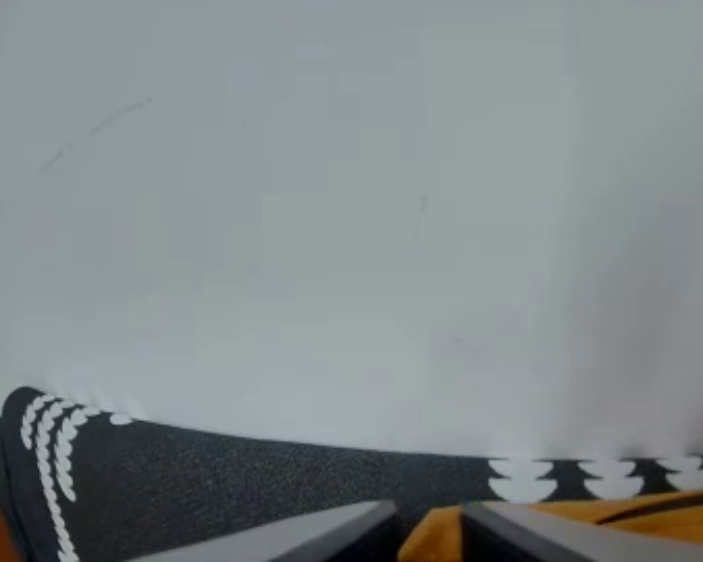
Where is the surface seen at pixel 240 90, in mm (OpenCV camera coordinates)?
(-73, -123, 194)

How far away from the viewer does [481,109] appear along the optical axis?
0.500 feet

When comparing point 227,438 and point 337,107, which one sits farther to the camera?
point 227,438

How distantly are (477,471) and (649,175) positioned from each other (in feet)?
0.683

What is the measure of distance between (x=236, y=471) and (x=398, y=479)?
12.2 cm

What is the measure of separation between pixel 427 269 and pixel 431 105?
90 millimetres

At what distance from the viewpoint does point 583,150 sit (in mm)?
138

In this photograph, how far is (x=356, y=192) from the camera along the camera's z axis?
7.07 inches

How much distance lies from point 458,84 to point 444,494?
237 mm

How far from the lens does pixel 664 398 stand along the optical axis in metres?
0.131

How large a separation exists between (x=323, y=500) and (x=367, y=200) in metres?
0.187

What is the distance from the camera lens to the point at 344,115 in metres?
0.176

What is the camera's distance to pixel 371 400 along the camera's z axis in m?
0.193

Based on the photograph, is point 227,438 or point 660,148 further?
point 227,438

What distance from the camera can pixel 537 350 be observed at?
15.7 centimetres

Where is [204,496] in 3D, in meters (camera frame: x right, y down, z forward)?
(-0.118, 0.154, 0.194)

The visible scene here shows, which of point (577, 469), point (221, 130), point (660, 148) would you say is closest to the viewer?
point (660, 148)

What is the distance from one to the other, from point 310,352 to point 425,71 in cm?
17.8

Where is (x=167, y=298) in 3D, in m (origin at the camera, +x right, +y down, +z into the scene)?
(-0.144, 0.009, 0.237)

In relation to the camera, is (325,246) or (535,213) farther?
(325,246)

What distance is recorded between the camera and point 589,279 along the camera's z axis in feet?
0.474

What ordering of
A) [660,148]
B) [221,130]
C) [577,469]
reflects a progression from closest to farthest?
[660,148], [577,469], [221,130]

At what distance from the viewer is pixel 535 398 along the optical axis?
0.160 meters
